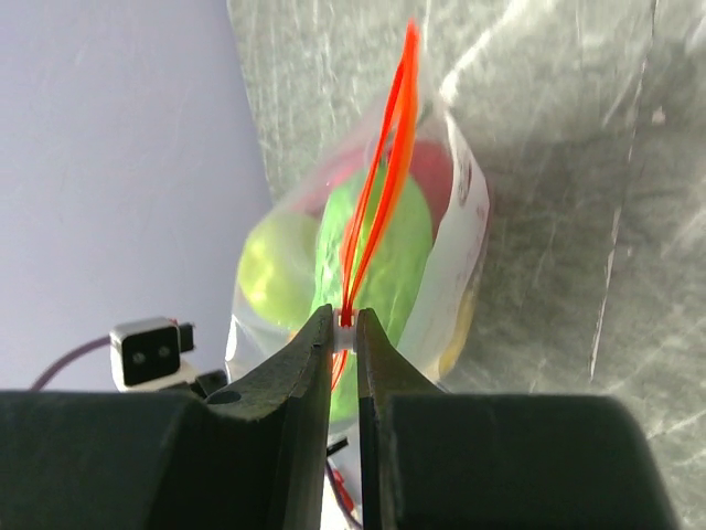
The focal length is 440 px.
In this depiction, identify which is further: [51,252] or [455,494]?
[51,252]

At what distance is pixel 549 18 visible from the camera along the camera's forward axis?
0.641 ft

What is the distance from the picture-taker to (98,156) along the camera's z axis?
1.766ft

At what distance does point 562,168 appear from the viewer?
217 millimetres

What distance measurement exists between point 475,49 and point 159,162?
1.563 ft

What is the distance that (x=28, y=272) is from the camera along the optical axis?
0.54 m

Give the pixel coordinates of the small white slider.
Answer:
(344, 331)

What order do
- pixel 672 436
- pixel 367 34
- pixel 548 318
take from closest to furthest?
pixel 672 436
pixel 548 318
pixel 367 34

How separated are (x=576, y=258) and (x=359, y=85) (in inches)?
8.45

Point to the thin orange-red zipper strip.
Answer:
(387, 166)

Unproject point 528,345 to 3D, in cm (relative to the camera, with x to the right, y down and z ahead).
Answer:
(11.0, 5.4, 28.3)

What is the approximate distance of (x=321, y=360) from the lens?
0.10 meters

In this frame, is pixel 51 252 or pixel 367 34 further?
pixel 51 252

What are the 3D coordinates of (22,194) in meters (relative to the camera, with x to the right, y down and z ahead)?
(-0.405, -0.081, 0.512)

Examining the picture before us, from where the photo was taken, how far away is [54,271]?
1.825 feet

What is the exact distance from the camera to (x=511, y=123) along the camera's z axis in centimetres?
23.3

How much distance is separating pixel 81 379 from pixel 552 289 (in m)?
0.66

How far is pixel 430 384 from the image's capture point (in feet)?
0.27

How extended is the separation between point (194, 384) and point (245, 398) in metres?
0.27
